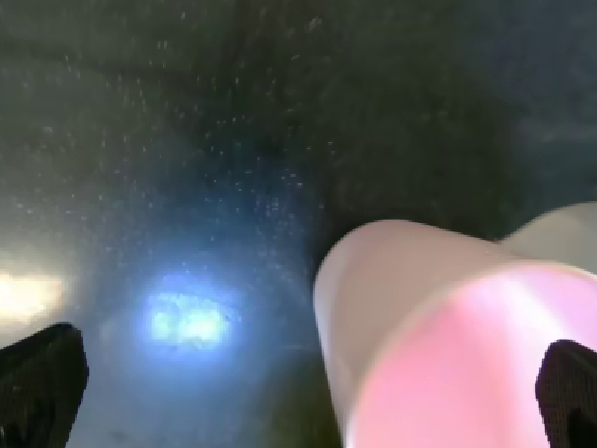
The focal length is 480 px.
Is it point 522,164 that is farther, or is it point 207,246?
point 522,164

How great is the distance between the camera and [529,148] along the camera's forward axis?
193mm

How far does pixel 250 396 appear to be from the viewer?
0.190m

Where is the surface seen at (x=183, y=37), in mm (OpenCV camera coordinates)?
(-38, -61, 156)

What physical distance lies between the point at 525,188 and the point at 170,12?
0.496 feet

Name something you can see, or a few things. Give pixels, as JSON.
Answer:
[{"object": "pink cup", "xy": [473, 349]}]

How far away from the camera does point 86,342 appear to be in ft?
0.562

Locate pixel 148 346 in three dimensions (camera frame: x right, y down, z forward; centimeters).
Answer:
(-5.6, 4.6, 17.7)

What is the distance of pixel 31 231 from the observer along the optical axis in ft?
0.521

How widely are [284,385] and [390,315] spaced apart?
9.6cm

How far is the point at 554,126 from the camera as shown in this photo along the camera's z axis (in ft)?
0.632

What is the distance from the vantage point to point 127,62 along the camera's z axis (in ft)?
0.504

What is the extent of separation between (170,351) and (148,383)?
1.5cm

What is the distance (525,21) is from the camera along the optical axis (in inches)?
7.08

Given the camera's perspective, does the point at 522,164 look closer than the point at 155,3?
No

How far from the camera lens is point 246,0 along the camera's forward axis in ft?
0.517

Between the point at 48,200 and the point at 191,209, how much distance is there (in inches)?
1.87
